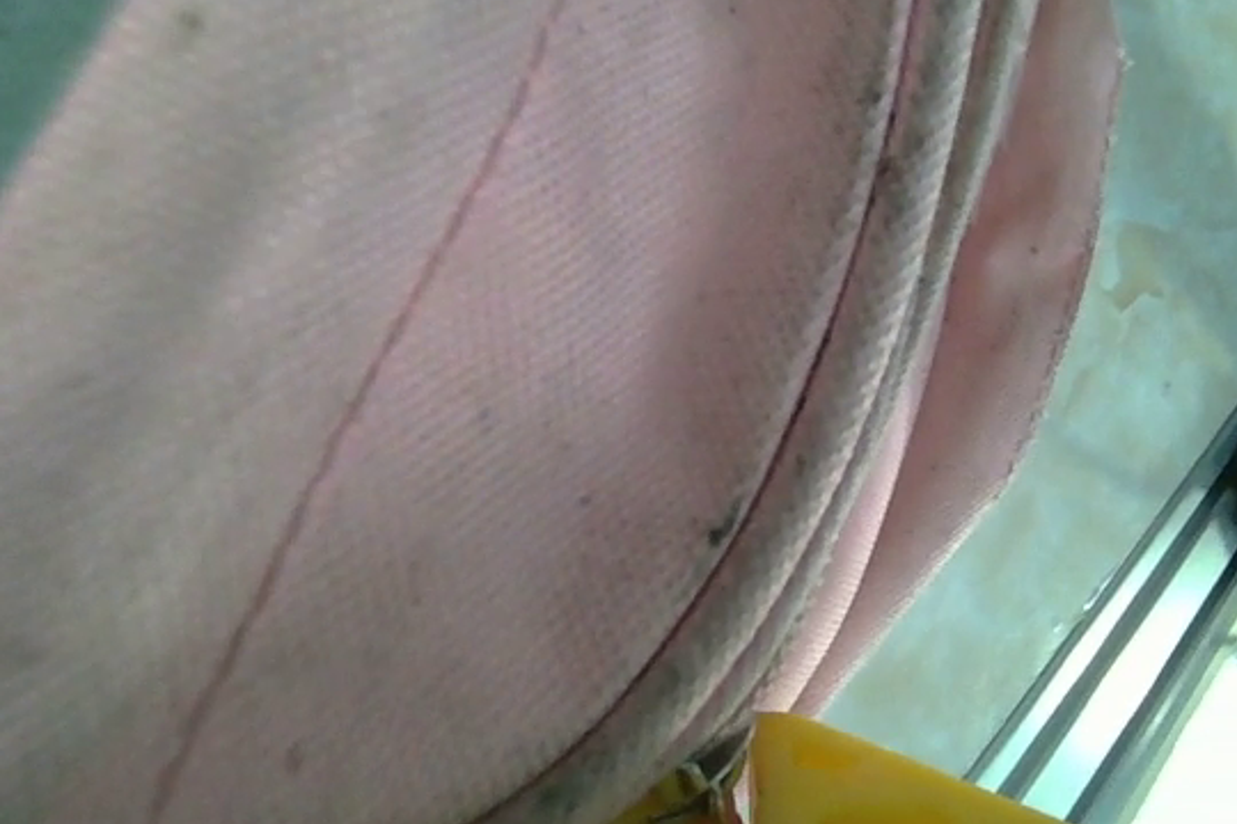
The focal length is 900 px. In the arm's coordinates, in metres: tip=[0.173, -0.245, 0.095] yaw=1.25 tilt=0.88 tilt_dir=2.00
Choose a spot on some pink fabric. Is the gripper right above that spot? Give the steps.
Pink fabric: pixel (541, 278)
Spot straight below the gripper: (465, 666)
Offset right in the picture ~ -0.030 m (as if seen from straight overhead; perspective puts the point's pixel right of the landing spot)
Offset up in the picture ~ 0.044 m
Picture right, in the arm's axes = (cos(yaw), sin(yaw)) = (cos(1.25), sin(1.25)) = (0.315, 0.949)
Picture up, in the arm's axes = (-sin(yaw), cos(yaw)) = (-0.949, 0.315)
Move = offset right * picture right + offset up * picture up = -0.030 * (0.315, 0.949) + 0.044 * (-0.949, 0.315) = (-0.051, -0.015) m
Goal = tip + move = (0.173, -0.245) + (-0.051, -0.015) = (0.122, -0.260) m
Distance to move = sqrt((-0.051)**2 + (-0.015)**2) = 0.053 m
Lined up (within 0.02 m)? 0.053 >= 0.02, so no
